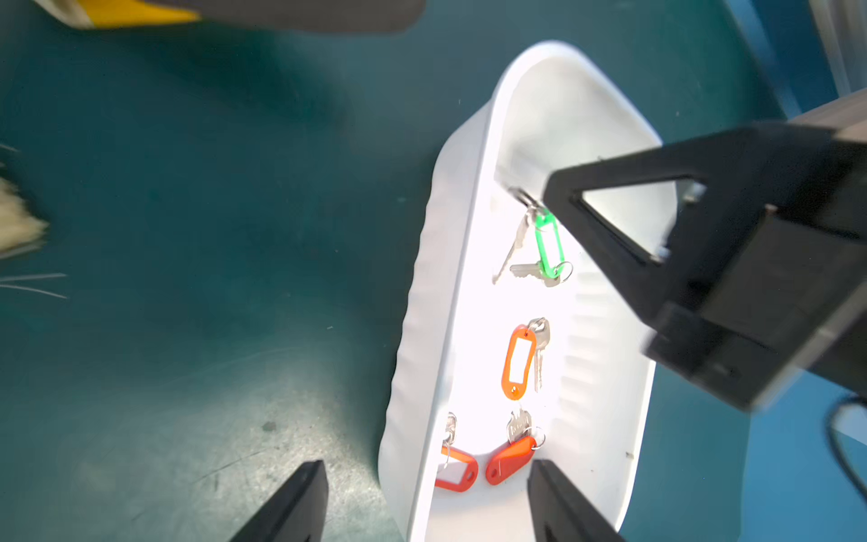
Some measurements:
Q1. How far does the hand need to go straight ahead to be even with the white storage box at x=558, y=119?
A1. 4.0 inches.

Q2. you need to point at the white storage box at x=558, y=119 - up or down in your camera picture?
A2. Up.

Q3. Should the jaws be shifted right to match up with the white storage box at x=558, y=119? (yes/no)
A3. Yes.

